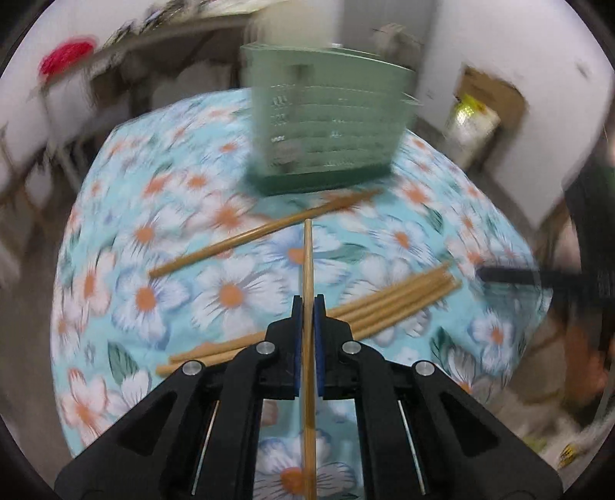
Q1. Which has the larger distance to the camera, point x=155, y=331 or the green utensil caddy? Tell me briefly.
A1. The green utensil caddy is farther.

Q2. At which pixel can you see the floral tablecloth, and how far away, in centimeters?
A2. x=191, y=269, 16.8 cm

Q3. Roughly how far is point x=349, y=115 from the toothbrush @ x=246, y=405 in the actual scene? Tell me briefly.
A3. No toothbrush in view, so I can't say.

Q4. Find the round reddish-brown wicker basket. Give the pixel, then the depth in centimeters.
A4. The camera can't see the round reddish-brown wicker basket from here.

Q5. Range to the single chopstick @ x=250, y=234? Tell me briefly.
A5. I'd say 19.3 cm.

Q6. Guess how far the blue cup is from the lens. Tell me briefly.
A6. I can't answer that: there isn't a blue cup in the photo.

